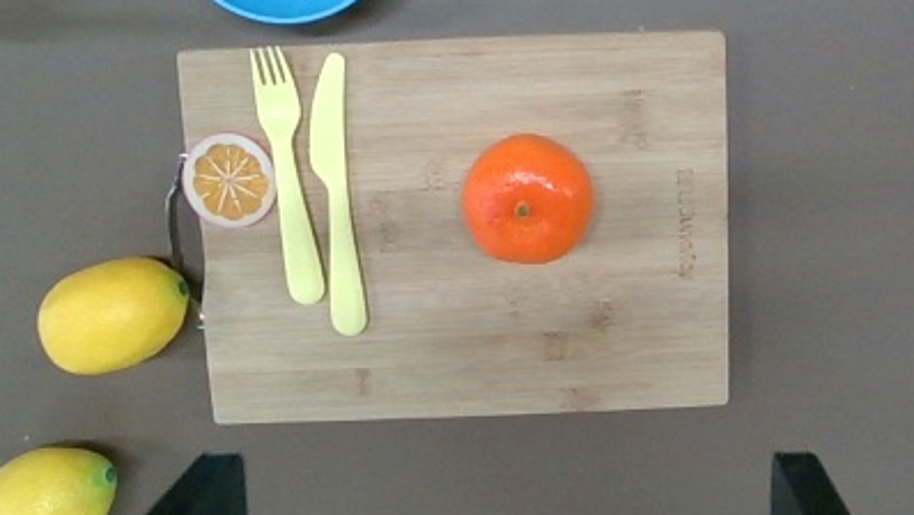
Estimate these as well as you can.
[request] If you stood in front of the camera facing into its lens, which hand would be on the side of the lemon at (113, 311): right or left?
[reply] right
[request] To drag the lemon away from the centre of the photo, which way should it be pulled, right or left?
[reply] left
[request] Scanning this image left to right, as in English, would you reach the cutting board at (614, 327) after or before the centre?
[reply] after
